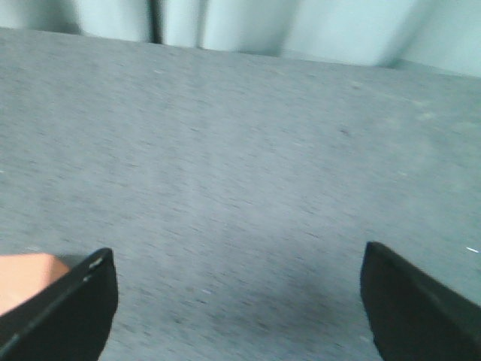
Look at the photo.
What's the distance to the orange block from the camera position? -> ~0.262 m
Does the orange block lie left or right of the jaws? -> Left
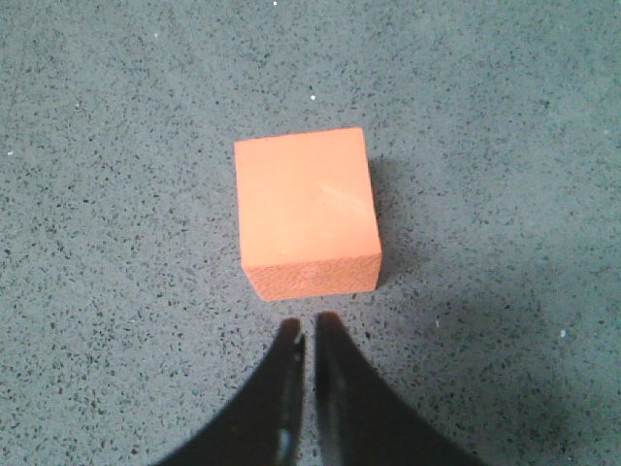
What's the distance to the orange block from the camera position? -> ~0.200 m
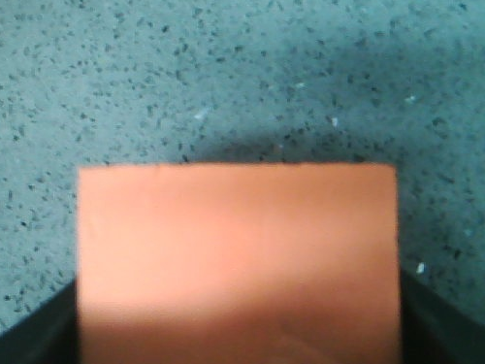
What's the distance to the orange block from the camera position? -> ~0.088 m
